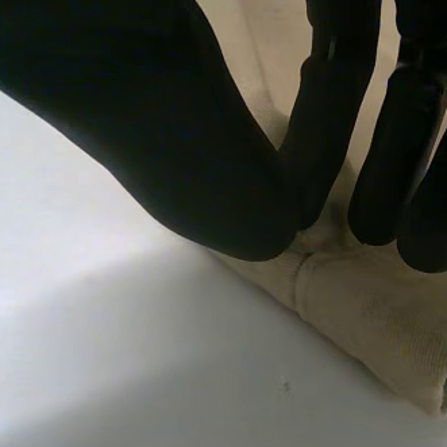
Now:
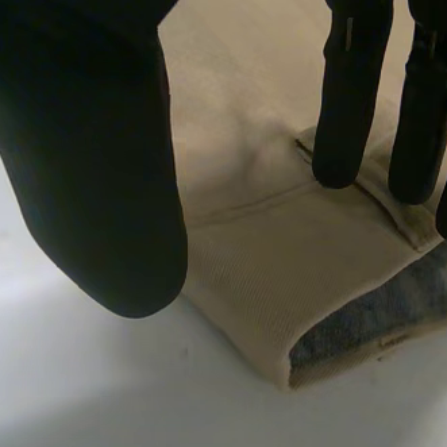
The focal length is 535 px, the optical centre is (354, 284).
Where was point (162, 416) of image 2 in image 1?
out of view
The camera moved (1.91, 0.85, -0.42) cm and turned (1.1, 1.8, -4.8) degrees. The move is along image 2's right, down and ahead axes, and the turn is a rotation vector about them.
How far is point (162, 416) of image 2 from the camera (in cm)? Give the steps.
Same point in image 1: out of view, so can't triangulate
Estimated depth ≈ 11.7 cm
